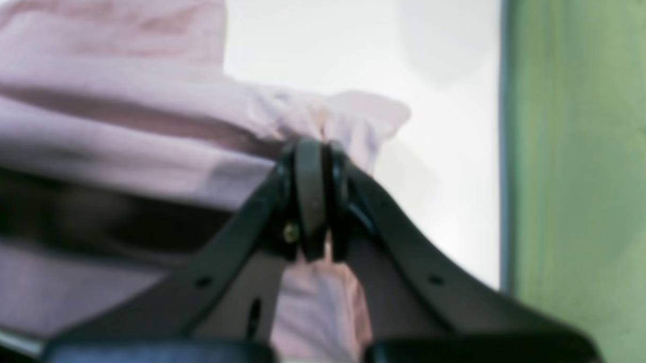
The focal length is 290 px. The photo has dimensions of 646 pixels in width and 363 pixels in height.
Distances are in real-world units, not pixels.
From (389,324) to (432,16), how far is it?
0.24 meters

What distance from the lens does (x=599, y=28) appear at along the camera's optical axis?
248mm

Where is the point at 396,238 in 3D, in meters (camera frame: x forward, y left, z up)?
(0.071, -0.018, -0.014)

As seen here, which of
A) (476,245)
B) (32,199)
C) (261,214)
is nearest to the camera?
(261,214)

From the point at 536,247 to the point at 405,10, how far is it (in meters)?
0.20

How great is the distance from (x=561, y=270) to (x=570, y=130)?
0.351 feet

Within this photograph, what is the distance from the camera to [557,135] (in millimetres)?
219

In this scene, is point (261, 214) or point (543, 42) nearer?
point (261, 214)

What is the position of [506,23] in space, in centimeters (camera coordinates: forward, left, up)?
(23.7, -15.1, 13.0)

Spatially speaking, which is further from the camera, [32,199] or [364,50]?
[364,50]

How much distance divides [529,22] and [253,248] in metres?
0.29

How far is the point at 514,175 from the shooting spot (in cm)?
20.8

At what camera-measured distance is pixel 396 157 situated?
201 millimetres

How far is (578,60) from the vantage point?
0.778 feet

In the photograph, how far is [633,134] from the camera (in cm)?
23.0

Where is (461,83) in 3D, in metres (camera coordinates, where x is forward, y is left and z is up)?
(0.220, -0.105, 0.075)

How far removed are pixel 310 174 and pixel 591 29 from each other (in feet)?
1.02

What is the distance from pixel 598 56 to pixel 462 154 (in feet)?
0.53

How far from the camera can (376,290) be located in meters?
0.08

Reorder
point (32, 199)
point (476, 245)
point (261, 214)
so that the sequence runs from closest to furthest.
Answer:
point (261, 214)
point (32, 199)
point (476, 245)

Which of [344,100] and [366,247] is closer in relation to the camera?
[366,247]

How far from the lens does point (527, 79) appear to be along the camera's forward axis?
0.740ft

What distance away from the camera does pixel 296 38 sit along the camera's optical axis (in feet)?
0.69
